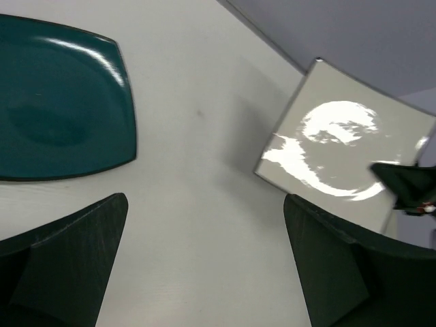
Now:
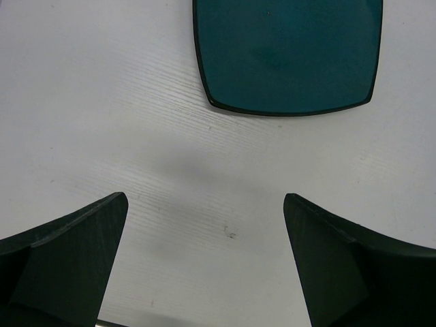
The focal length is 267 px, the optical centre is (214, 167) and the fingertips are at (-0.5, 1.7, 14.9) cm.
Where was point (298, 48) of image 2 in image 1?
[68, 123]
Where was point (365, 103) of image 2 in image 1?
[132, 160]
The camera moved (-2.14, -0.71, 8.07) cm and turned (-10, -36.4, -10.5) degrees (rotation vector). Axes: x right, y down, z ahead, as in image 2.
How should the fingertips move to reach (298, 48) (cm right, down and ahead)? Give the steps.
Same point in image 1: (68, 123)
Lens distortion: small
Without the rotation = (68, 123) rotated by (10, 36.4, 10.5) degrees = (261, 70)
Disparity in x = 261 - 298 = -37 px
Pixels from centre = 261 - 214 = 47 px
Depth = (focal length * move right - pixels from centre * move ahead) / disparity = (267 * (-2.14) - 47 * 8.07) / (-37) = (-571.38 - 379.29) / (-37) = -950.67 / (-37) = 25.7 cm
Right of the camera = (x - centre x) * depth / focal length = (298 - 214) * 25.7 / 267 = 8.1 cm
Down from the camera = (y - centre y) * depth / focal length = (48 - 167) * 25.7 / 267 = -11.5 cm
Offset = (right, down, depth) - fingertips = (8.1, -11.5, 25.7) - (-0.5, 1.7, 14.9) = (8.6, -13.2, 10.8) cm
If I closed now, would that point be between the fingertips? no
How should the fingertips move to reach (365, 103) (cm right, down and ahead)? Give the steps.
Same point in image 1: (132, 160)
Lens distortion: small
Without the rotation = (132, 160) rotated by (10, 36.4, 10.5) degrees = (315, 112)
Disparity in x = 315 - 365 = -50 px
Pixels from centre = 315 - 214 = 101 px
Depth = (focal length * move right - pixels from centre * move ahead) / disparity = (267 * (-2.14) - 101 * 8.07) / (-50) = (-571.38 - 815.07) / (-50) = -1386.45 / (-50) = 27.7 cm
Right of the camera ≈ 15.8 cm
Down from the camera ≈ -6.8 cm
Offset = (right, down, depth) - fingertips = (15.8, -6.8, 27.7) - (-0.5, 1.7, 14.9) = (16.3, -8.5, 12.8) cm
If I closed now, would that point be between the fingertips? no
